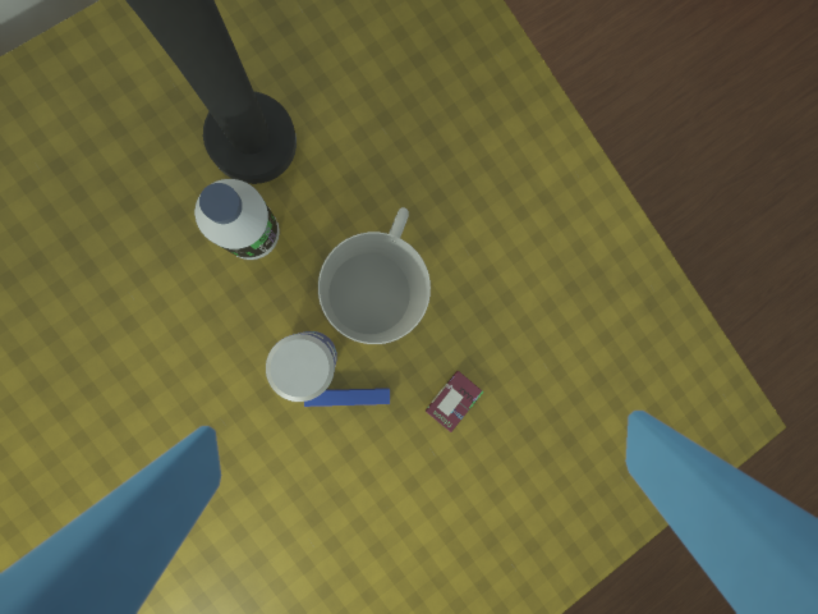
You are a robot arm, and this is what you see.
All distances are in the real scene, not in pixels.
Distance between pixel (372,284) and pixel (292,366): 6.4in
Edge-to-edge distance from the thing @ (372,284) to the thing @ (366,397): 2.2in
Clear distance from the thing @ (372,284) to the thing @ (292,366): 0.5in
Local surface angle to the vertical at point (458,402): 90°
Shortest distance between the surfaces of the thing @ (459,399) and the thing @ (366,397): 1.5in
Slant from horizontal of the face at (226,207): 0°
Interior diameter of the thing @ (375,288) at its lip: 3.7in
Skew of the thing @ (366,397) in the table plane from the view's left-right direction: 0°
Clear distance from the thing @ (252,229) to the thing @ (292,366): 3.5in
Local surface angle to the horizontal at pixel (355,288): 0°
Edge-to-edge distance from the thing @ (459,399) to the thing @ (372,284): 3.2in
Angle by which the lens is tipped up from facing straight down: 7°
